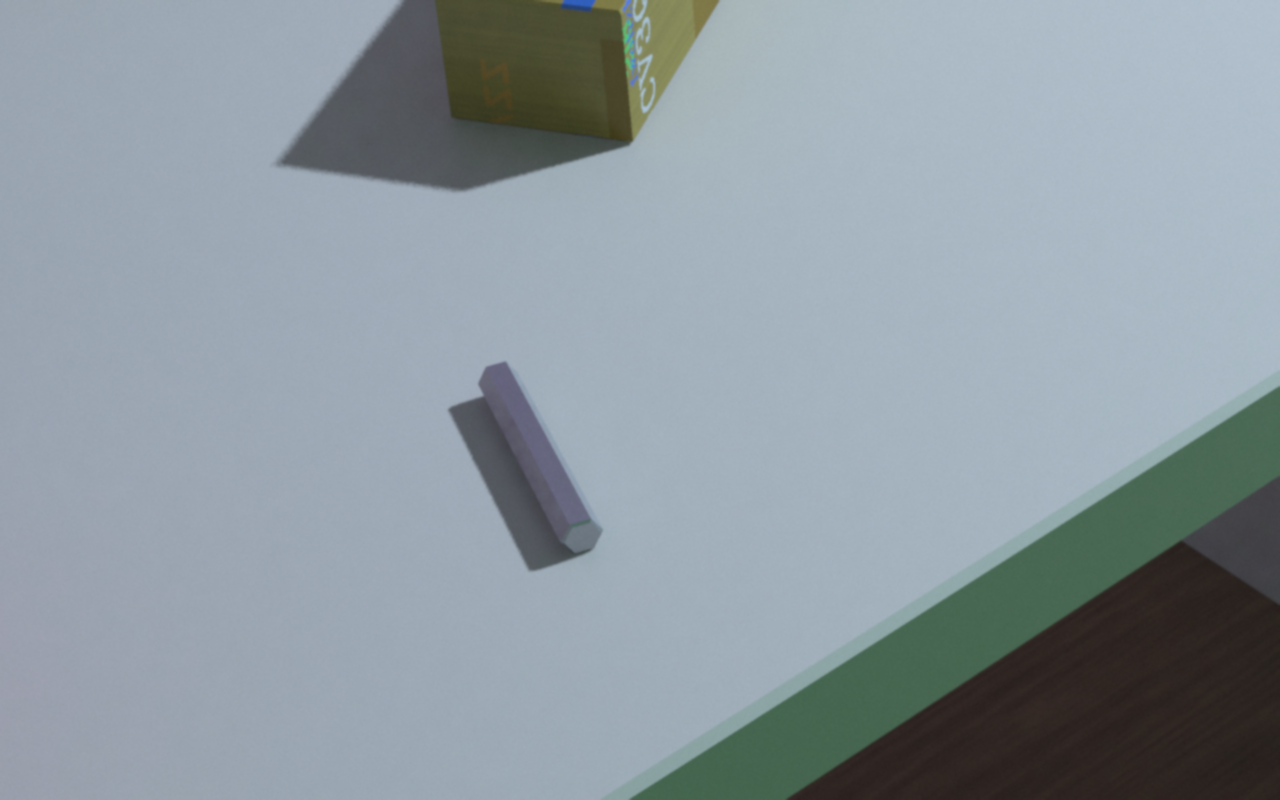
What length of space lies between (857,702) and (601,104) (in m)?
0.19

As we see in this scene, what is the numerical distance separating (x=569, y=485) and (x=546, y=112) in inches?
5.54

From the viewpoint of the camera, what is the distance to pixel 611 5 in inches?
26.31

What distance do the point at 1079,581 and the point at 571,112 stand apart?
0.590 feet

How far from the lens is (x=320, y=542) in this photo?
584 millimetres

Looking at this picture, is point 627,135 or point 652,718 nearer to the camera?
point 652,718

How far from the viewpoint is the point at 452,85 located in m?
0.70

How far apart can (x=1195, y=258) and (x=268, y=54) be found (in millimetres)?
244

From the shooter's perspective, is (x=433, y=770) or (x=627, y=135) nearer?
(x=433, y=770)

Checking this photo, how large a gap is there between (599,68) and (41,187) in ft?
0.45

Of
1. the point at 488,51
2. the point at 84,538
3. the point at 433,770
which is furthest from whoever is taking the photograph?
the point at 488,51

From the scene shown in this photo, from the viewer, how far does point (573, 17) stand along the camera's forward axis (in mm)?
671

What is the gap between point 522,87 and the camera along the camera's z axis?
2.260ft

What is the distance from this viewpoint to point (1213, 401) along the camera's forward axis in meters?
0.60

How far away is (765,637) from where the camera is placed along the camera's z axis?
1.814 ft

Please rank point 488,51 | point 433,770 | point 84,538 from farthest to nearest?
point 488,51 > point 84,538 > point 433,770

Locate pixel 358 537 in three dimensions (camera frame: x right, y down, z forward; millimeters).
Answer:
(-57, 28, 585)

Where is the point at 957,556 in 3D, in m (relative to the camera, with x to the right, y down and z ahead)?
(0.062, 0.031, 0.567)

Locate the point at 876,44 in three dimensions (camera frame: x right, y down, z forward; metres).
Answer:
(0.059, -0.088, 0.715)

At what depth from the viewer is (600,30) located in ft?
2.20

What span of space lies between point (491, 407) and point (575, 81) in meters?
0.11

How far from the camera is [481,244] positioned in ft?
2.17
